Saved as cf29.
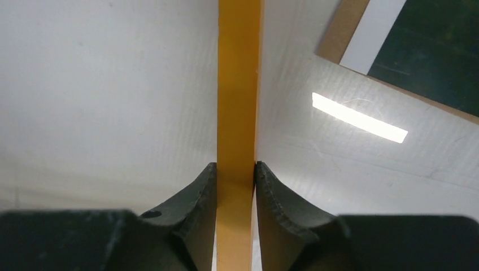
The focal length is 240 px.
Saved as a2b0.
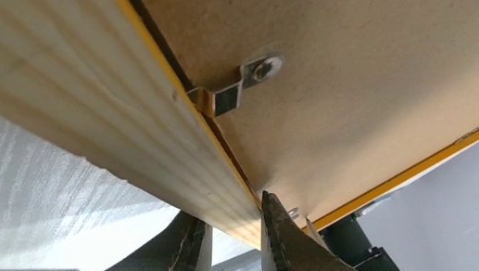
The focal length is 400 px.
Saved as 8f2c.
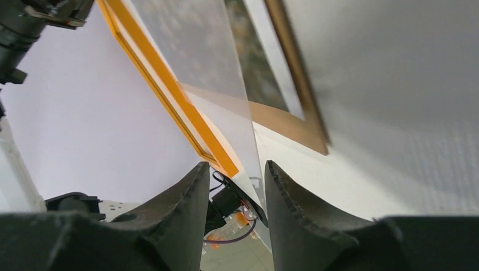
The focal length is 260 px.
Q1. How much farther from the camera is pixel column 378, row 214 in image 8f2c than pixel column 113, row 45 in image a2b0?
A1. 0.099 m

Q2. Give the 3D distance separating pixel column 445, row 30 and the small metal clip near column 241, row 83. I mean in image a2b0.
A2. 0.064 m

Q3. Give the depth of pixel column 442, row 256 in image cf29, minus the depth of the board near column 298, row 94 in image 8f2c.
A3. -0.106 m

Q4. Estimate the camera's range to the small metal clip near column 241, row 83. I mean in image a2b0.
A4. 0.084 m

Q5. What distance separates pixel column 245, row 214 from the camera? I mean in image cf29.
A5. 0.132 m

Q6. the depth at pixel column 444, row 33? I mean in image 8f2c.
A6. 0.065 m

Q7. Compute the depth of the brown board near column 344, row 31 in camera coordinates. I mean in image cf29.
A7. 0.139 m

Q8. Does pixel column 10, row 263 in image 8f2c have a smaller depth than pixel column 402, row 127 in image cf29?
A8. Yep

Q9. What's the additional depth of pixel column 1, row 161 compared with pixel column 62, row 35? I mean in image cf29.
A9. 0.050 m

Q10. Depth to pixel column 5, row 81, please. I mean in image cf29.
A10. 0.201 m

